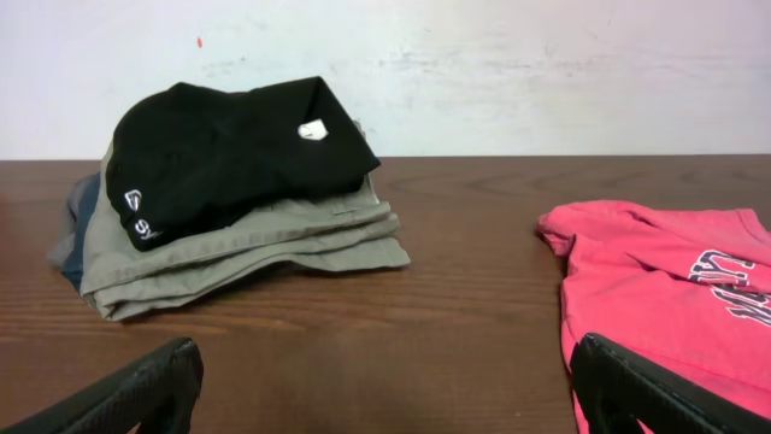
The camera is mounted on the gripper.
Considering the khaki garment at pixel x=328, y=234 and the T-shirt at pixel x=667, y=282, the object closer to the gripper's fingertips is the khaki garment.
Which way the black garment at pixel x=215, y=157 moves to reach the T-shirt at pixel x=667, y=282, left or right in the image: right.
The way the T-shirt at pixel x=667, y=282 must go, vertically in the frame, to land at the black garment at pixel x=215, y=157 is up.
